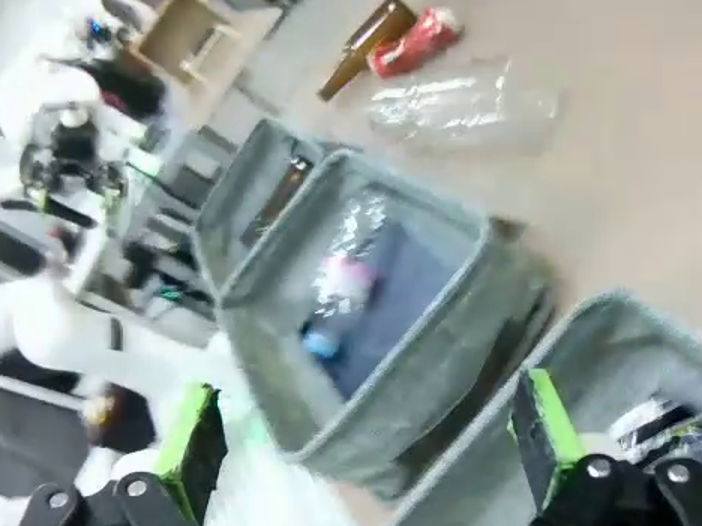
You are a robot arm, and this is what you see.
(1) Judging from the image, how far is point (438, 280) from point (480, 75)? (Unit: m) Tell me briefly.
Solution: About 0.257m.
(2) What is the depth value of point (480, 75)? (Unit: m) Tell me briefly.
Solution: It's roughly 0.582m from the lens.
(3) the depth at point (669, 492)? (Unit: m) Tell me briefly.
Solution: Maybe 0.092m.
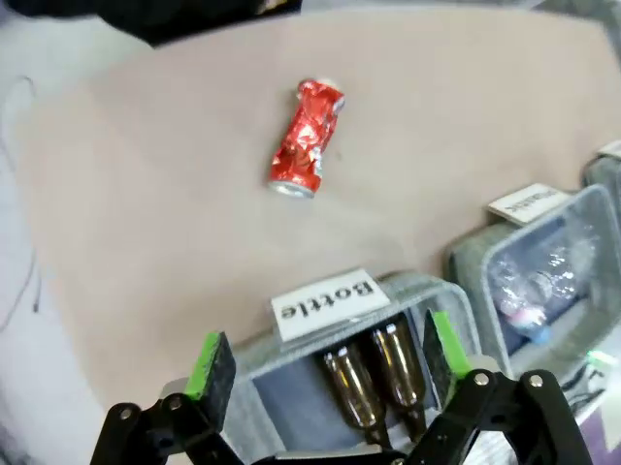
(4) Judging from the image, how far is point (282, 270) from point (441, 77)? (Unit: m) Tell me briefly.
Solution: About 0.334m.
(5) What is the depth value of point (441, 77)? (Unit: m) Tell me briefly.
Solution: It's roughly 0.427m from the lens.
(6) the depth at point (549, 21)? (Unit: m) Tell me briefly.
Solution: Maybe 0.494m.
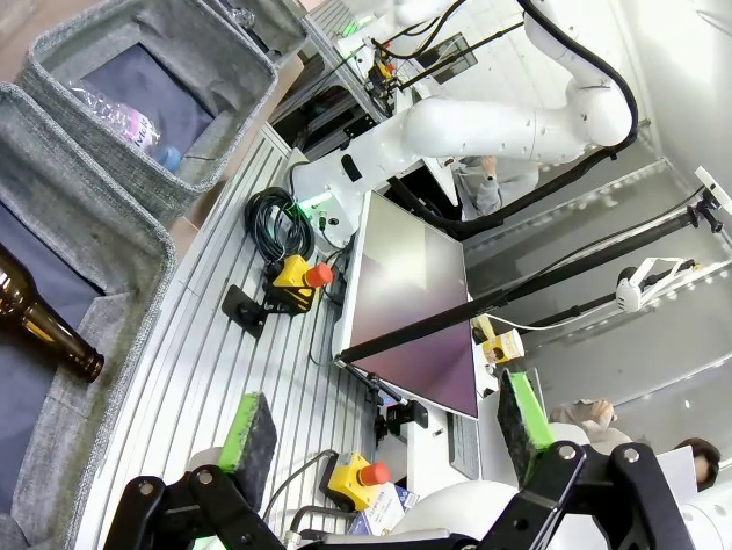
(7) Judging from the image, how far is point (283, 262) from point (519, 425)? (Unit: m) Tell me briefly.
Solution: About 0.677m.
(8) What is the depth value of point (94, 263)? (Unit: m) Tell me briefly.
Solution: It's roughly 0.312m from the lens.
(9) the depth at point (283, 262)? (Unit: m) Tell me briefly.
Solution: Maybe 0.762m.
